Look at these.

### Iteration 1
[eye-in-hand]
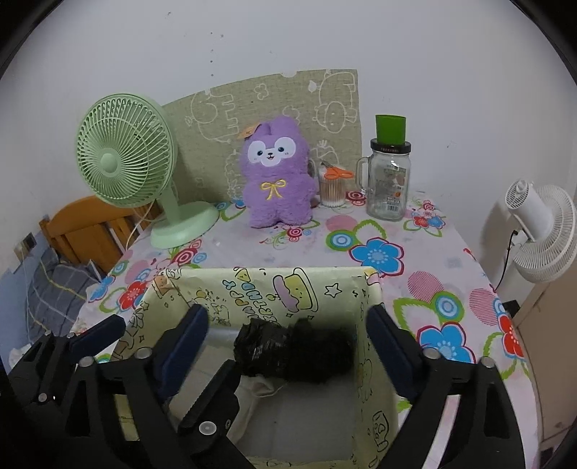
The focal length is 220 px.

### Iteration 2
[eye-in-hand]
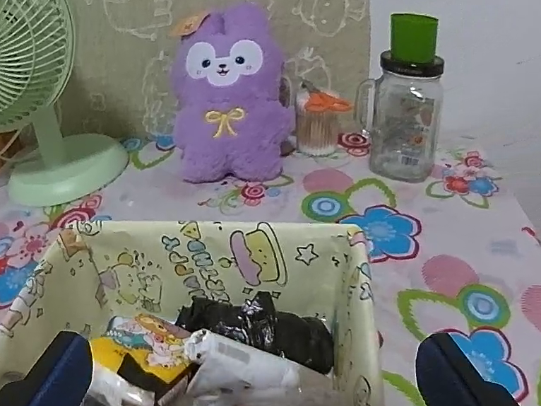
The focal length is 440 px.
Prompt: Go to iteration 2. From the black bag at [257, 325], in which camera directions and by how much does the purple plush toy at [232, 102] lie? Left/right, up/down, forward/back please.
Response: left 2.5cm; up 19.2cm; forward 21.5cm

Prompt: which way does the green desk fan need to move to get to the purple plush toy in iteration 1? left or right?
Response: right

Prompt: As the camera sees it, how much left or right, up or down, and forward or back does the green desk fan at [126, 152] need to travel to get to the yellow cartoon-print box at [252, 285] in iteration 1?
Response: right 21.7cm; down 17.7cm; back 7.2cm

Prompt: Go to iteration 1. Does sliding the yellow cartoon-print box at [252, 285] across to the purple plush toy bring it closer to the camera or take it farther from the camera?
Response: farther

